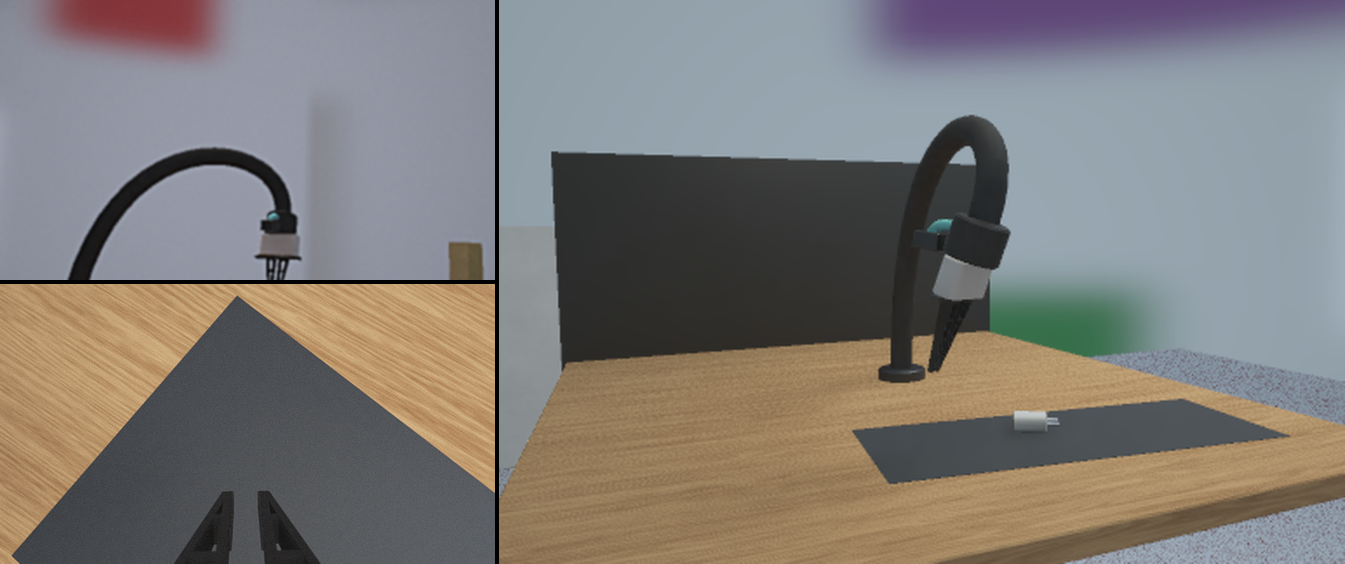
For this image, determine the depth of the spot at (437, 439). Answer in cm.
24.7

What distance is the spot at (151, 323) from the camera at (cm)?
26.6

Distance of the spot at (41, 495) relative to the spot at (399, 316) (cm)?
26.0

